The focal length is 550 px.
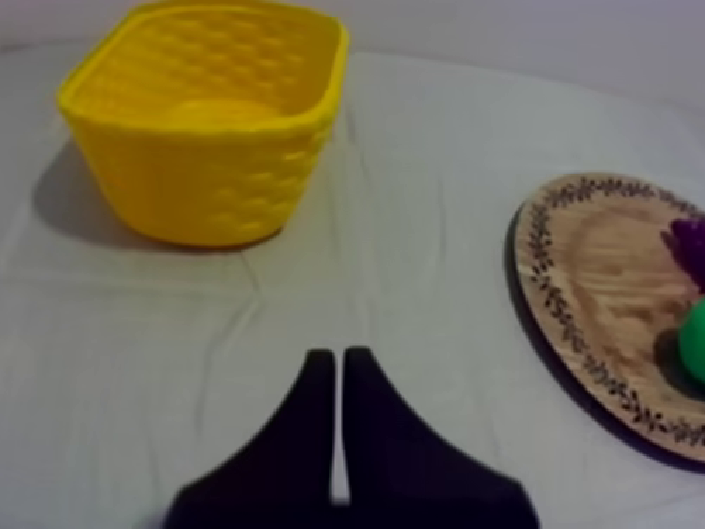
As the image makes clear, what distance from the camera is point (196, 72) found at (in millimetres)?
487

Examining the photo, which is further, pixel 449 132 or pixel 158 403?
pixel 449 132

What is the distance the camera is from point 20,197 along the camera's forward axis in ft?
1.298

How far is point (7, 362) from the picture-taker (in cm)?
29.5

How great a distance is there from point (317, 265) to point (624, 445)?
250 millimetres

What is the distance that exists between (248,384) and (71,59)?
1.635ft

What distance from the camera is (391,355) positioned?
0.346 metres

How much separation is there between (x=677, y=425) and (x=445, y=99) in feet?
1.406

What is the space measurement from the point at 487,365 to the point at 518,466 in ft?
0.244

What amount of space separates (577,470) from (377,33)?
0.554m

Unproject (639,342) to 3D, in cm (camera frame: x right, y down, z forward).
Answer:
(22.4, 6.0, 37.9)

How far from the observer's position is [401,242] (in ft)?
1.380

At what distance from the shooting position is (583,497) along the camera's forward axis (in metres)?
0.284

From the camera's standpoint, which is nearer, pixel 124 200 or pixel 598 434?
pixel 598 434

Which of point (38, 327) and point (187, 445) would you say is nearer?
point (187, 445)

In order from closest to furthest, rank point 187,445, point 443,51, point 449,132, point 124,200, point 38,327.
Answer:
point 187,445 → point 38,327 → point 124,200 → point 449,132 → point 443,51

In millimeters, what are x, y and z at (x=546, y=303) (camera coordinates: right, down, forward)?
(143, 28, 381)

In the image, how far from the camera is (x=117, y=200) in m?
0.353

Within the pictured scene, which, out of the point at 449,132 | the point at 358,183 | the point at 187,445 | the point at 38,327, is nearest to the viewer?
the point at 187,445

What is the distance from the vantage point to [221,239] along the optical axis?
37.4 cm

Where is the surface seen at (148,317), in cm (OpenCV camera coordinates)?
(-13.3, 3.5, 33.8)

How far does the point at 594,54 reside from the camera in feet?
2.206

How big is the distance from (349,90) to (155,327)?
1.185ft
